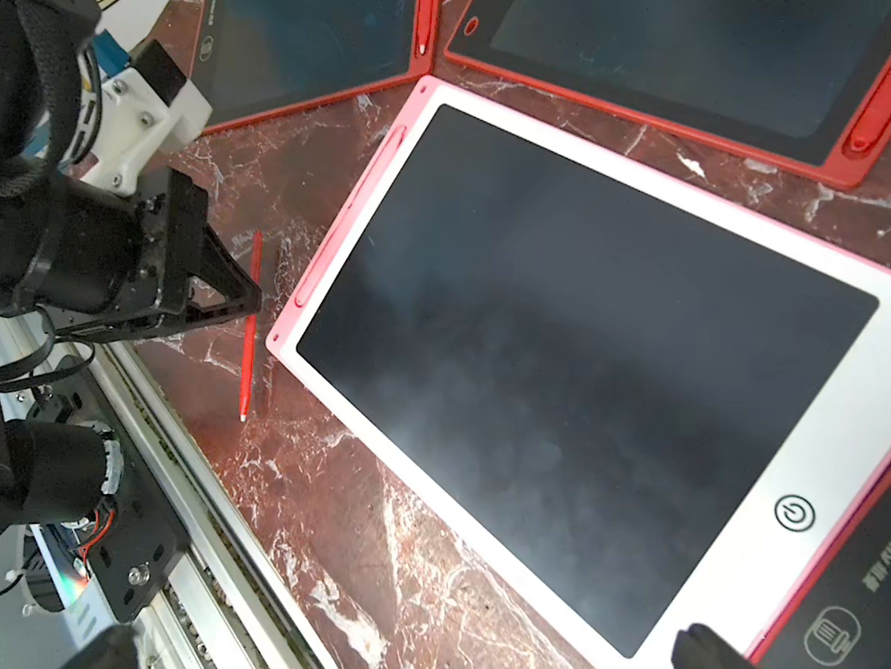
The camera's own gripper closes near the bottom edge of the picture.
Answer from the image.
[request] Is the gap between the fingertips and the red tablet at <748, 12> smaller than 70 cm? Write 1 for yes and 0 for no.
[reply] 1
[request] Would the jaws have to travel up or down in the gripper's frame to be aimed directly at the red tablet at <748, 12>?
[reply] up
